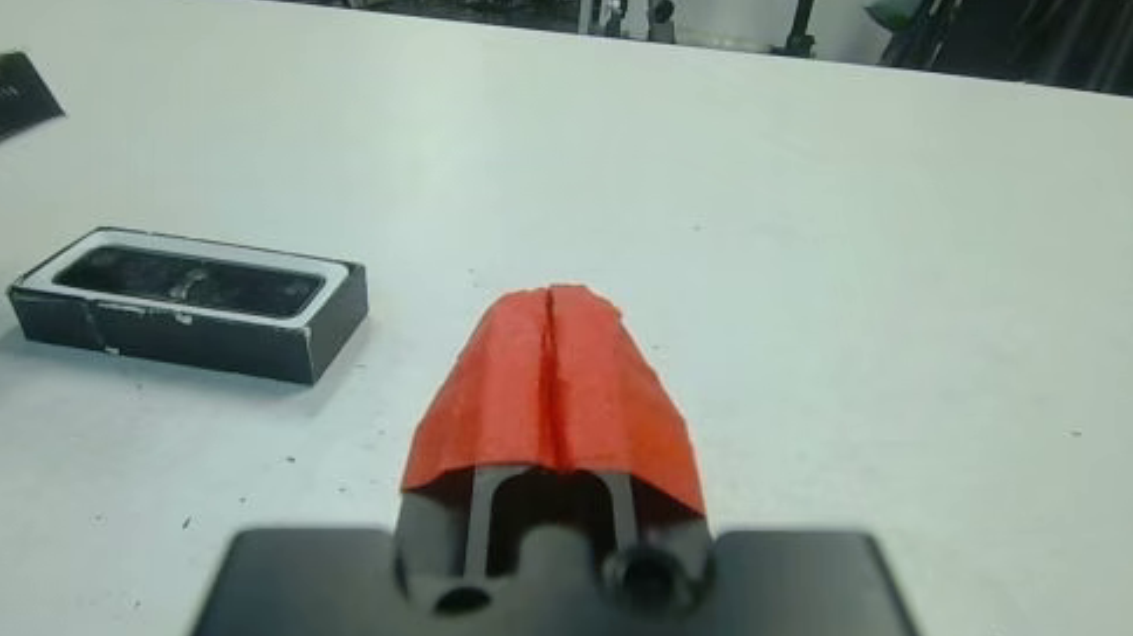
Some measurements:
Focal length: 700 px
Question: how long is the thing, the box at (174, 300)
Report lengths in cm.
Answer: 10.8

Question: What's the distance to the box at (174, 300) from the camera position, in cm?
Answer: 22.5

